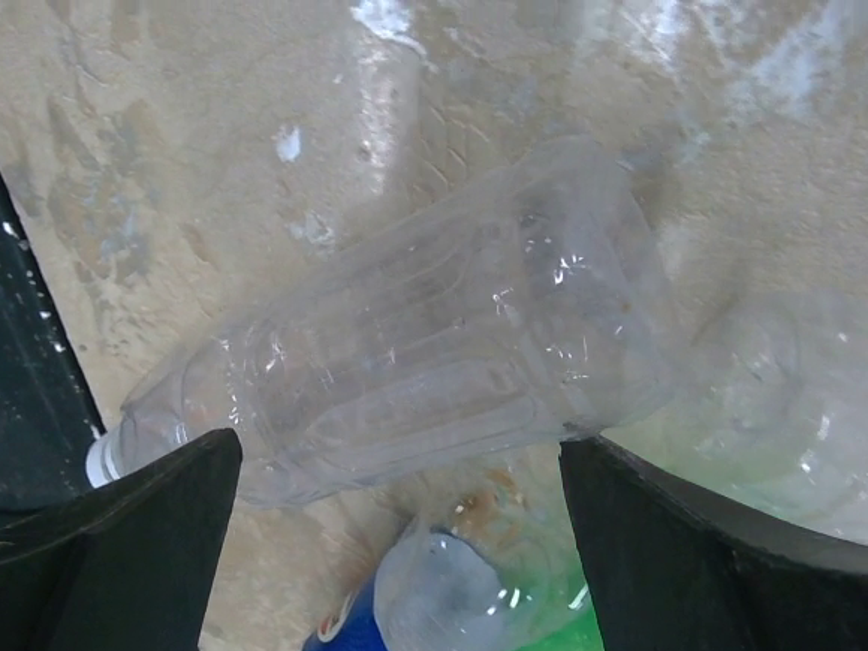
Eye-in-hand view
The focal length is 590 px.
Query: If you number the objects in this photo along a horizontal line so that the bottle located at (446, 332) gets a larger number than the white cap located at (101, 470), do you start counting from the right or left?
Result: left
Query: For someone standing behind the camera and facing the same way, is the bottle located at (446, 332) to their left or right of the white cap located at (101, 470)?
Result: right
Query: In a Cartesian frame with y pointing up over the image, would subtracting the y of the bottle located at (446, 332) from the y of the white cap located at (101, 470) give a positive or negative number?
Result: negative
